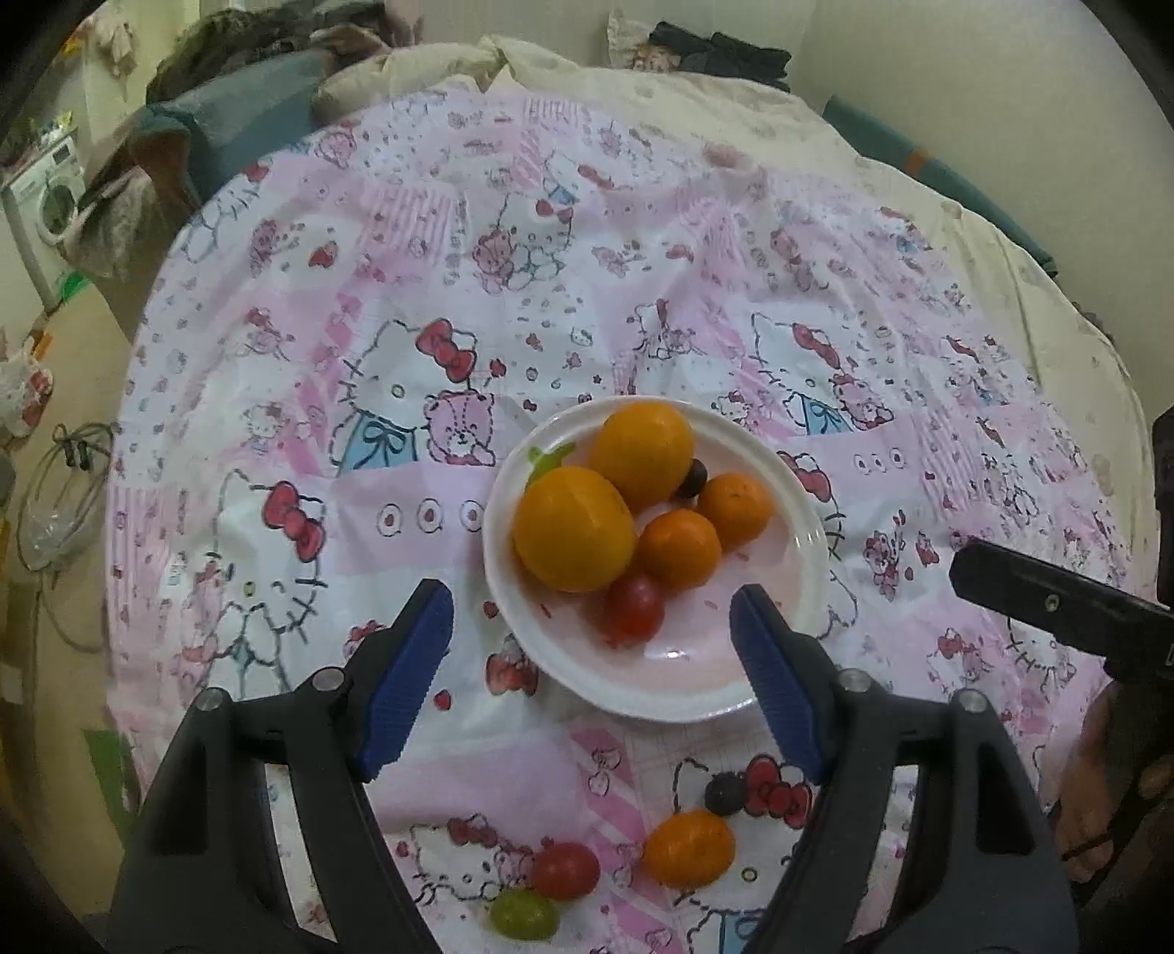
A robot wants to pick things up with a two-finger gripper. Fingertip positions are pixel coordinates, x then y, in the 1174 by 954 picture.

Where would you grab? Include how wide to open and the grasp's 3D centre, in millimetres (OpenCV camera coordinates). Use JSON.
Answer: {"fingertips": [[558, 609], [632, 510]], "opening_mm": 71, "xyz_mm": [4, 44, 228]}

